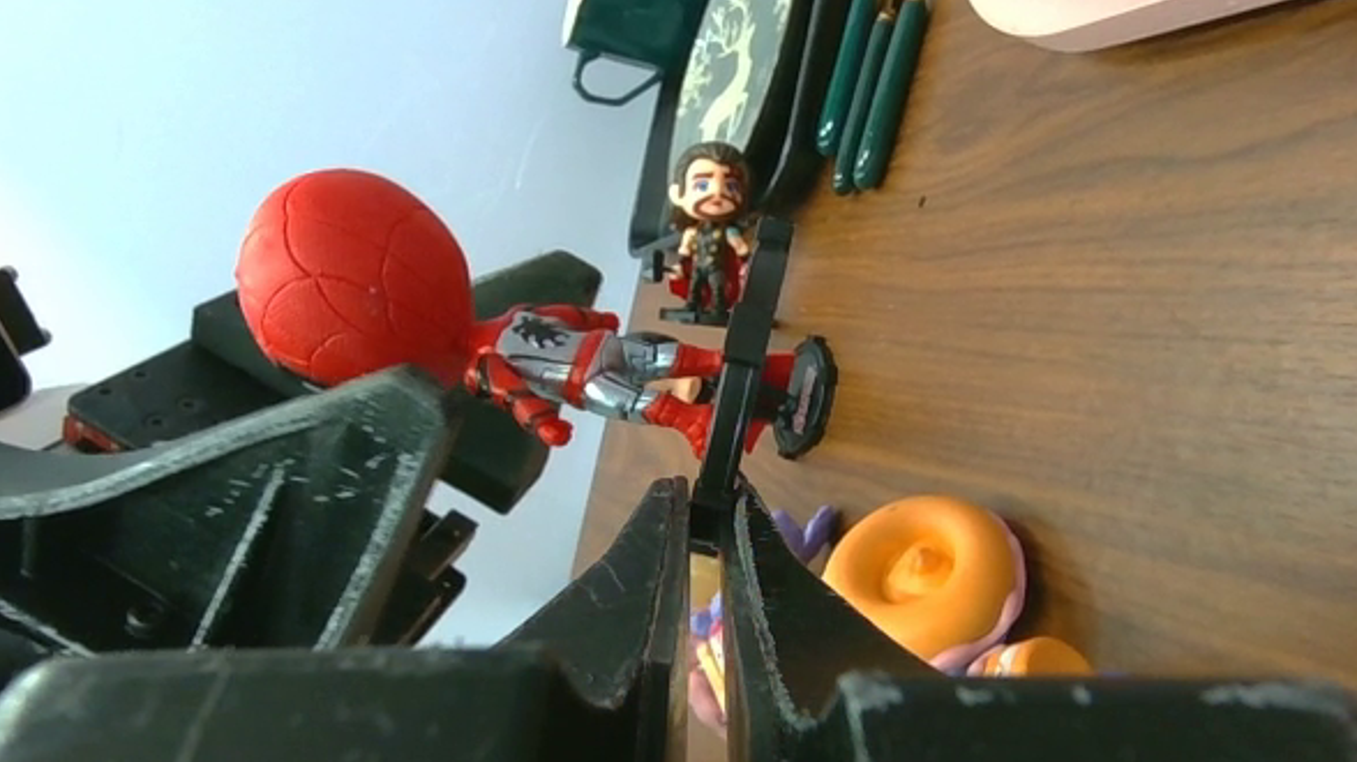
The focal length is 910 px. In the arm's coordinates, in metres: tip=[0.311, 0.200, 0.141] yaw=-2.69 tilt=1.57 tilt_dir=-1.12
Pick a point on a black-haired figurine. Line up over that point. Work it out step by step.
Black-haired figurine: pixel (709, 178)
Where the gripper would land: (1279, 624)
Offset right in the image ≈ -0.148 m
Offset up in the image ≈ 0.296 m
Image right, in the arm's axes = (cos(yaw), sin(yaw)) = (cos(-2.69), sin(-2.69)) = (-0.900, -0.436)
Image up, in the arm's axes = (-sin(yaw), cos(yaw)) = (0.436, -0.900)
Move = offset right × image right + offset up × image up = -0.148 × (-0.900, -0.436) + 0.296 × (0.436, -0.900) = (0.262, -0.202) m
Goal = tip + move = (0.311, 0.200) + (0.262, -0.202) = (0.573, -0.002) m
Length of the move = √(0.262² + (-0.202)²) = 0.331 m
Lined up to begin with (within 0.02 m)? 0.331 ≥ 0.02, so no
